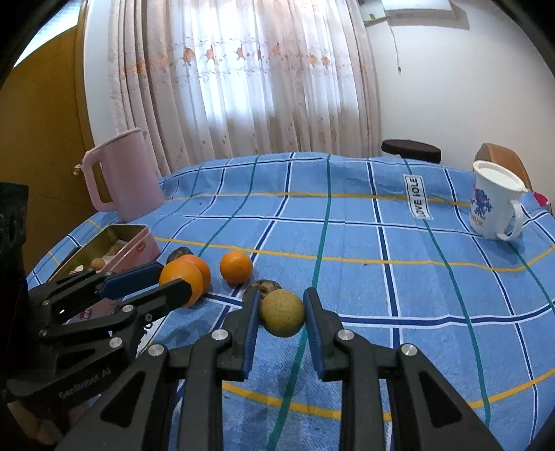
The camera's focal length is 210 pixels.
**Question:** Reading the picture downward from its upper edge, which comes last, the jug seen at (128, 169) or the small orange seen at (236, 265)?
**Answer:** the small orange

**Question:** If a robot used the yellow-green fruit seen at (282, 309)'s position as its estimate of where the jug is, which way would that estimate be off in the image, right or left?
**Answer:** right

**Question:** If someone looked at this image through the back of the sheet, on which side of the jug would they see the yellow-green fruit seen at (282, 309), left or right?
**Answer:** left

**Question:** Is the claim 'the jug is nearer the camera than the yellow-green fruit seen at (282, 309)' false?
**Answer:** yes

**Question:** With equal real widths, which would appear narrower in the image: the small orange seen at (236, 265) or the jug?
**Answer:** the jug

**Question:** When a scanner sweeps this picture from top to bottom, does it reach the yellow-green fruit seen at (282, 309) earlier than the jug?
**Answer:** no

